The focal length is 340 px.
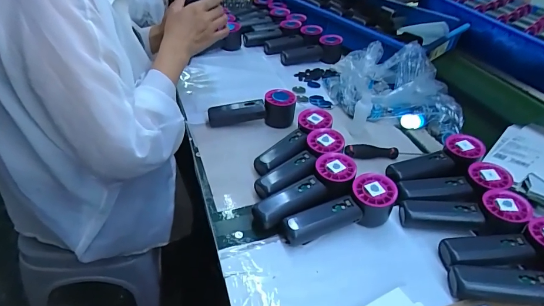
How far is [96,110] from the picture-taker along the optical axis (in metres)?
0.44

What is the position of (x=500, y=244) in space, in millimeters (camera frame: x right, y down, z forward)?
(282, 113, 425)

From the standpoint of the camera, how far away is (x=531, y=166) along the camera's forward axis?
542 millimetres

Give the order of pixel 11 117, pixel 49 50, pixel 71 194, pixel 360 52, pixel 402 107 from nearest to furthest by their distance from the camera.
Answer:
pixel 49 50
pixel 11 117
pixel 71 194
pixel 402 107
pixel 360 52

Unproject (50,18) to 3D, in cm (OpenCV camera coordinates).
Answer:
(-24.5, -14.8, 38.0)

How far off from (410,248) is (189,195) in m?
0.45

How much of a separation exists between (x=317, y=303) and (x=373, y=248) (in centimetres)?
11.2

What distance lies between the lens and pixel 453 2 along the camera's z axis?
108.1 centimetres

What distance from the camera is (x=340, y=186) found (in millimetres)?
467

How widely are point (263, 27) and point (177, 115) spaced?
0.50 metres

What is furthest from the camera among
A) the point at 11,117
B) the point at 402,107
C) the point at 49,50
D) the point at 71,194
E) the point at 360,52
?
the point at 360,52

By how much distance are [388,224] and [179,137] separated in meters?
0.34

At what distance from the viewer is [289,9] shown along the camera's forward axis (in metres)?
0.98

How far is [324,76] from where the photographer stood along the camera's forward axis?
0.81 metres

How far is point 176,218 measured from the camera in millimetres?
754

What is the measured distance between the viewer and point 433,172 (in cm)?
52.5

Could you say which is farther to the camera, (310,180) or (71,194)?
(71,194)

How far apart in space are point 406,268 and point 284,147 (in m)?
0.24

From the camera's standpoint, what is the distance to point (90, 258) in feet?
2.07

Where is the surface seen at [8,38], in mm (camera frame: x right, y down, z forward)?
(-298, -129, 390)

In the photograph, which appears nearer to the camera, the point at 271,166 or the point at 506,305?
the point at 506,305

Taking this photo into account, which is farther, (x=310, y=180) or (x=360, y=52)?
(x=360, y=52)

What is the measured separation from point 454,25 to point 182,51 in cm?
87.1
